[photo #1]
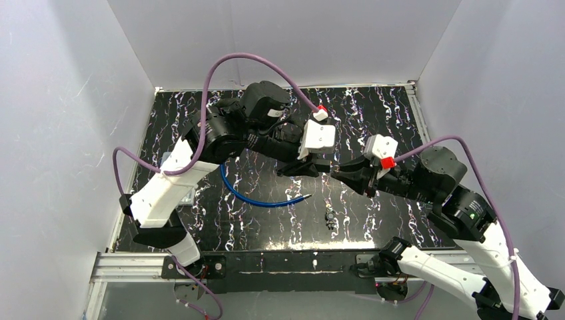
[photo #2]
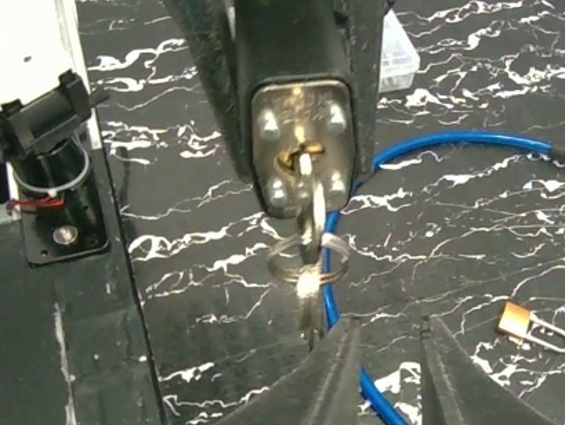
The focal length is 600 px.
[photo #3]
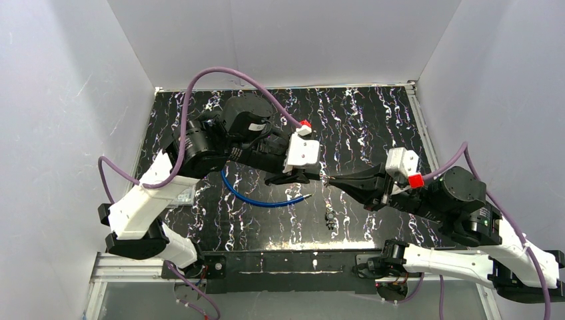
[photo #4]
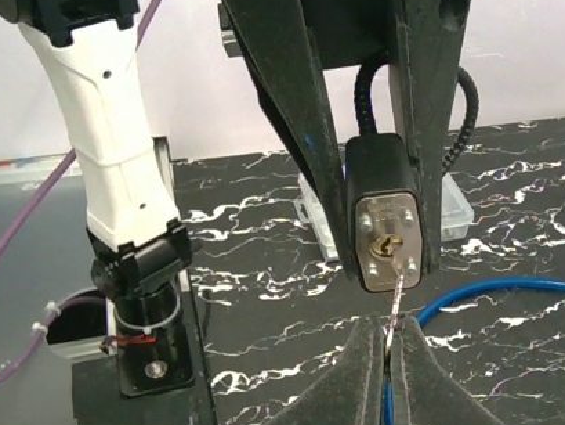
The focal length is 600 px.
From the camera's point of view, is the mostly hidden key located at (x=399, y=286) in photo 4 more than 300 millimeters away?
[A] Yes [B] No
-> B
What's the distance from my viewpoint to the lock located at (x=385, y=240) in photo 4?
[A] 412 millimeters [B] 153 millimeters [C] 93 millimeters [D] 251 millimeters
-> B
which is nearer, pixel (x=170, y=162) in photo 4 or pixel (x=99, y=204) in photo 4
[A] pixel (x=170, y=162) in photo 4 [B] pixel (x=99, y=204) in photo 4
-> B
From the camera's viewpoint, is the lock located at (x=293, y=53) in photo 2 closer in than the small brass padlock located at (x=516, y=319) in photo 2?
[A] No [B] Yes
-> B
